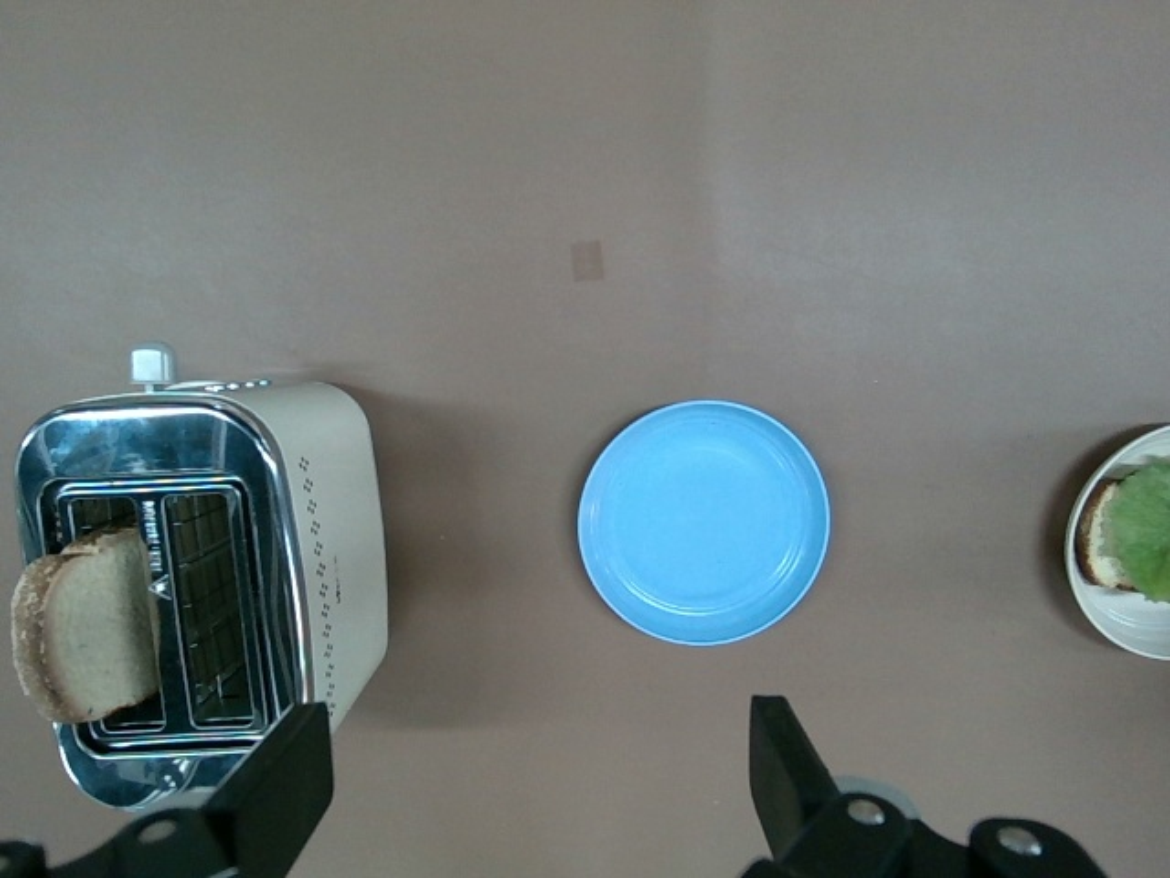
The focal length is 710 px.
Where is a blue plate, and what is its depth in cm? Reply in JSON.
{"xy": [704, 522], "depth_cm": 57.4}
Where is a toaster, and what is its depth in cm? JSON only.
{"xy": [202, 586], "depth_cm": 41.7}
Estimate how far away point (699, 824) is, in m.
0.620
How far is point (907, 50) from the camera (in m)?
0.528
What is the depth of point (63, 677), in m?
0.367
